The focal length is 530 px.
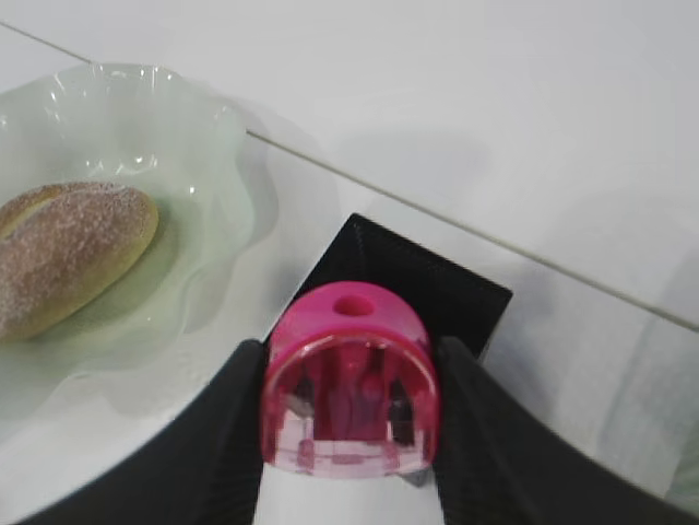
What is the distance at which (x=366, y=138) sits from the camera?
375mm

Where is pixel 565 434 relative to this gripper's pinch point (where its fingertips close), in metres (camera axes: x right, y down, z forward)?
(0.110, 0.073, 0.154)

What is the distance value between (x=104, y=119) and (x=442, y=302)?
0.923 feet

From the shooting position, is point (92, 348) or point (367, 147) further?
point (367, 147)

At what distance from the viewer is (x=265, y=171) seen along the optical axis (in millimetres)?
373

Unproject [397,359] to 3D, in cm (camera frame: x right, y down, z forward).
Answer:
(0.9, 2.2, 10.2)

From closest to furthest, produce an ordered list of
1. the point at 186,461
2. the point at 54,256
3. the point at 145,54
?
1. the point at 186,461
2. the point at 54,256
3. the point at 145,54

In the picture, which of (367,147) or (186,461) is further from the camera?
(367,147)

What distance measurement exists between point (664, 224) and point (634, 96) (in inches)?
3.85

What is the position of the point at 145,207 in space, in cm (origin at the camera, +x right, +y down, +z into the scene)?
(-12.7, -2.1, 33.1)

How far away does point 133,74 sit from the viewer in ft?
1.165

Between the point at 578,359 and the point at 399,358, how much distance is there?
22.4cm

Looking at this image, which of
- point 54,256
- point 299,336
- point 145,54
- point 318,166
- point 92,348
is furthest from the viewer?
point 145,54

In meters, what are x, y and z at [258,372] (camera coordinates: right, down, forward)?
(-0.018, 0.025, 0.102)

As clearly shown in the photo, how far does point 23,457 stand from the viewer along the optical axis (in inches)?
11.78

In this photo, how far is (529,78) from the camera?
0.382 m

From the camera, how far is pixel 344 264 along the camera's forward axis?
218 mm

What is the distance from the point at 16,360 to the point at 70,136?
15.5 centimetres

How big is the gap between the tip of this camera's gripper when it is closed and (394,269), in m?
0.099

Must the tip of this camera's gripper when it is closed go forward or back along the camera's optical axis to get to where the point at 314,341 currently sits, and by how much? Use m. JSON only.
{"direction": "back", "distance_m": 0.020}

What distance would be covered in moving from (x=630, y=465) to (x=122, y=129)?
0.365 m

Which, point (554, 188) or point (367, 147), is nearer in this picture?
point (554, 188)

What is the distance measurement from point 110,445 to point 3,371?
0.069 m

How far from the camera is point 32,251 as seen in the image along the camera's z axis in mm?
285

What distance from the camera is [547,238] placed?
325mm

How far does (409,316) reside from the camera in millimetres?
112

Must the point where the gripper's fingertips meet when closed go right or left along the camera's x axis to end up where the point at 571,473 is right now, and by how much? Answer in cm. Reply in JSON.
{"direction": "right", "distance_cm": 2.9}
